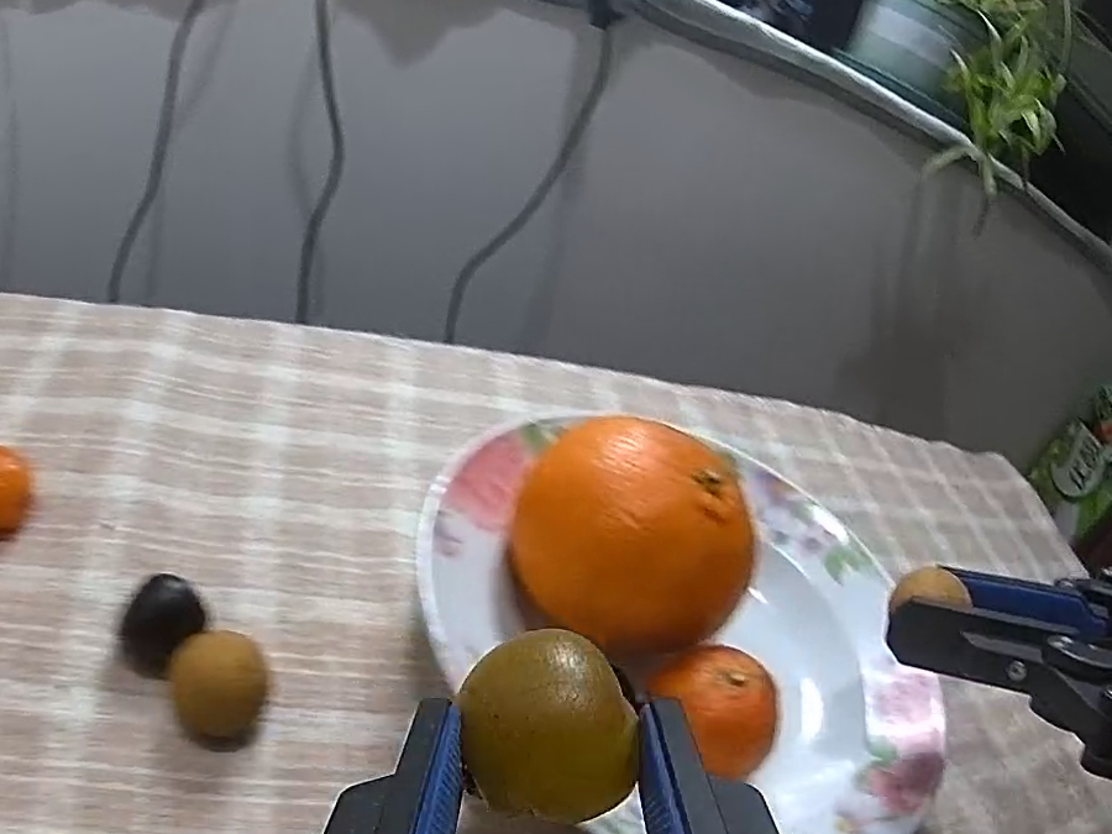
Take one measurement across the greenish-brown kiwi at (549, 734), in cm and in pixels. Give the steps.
Actual size: about 3.3 cm
Edges: (540, 631), (557, 822)
Apparent size = sqrt((557 - 540)^2 + (822 - 631)^2) = 192 px
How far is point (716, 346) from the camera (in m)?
0.60
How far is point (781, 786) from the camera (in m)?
0.21
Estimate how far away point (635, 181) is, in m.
0.48
